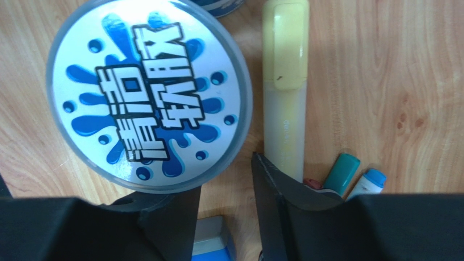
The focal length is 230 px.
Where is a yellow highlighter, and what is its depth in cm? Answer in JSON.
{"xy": [285, 13], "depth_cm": 11.0}
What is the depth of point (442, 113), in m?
0.139
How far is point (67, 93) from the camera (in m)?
0.071
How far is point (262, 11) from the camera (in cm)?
11.8
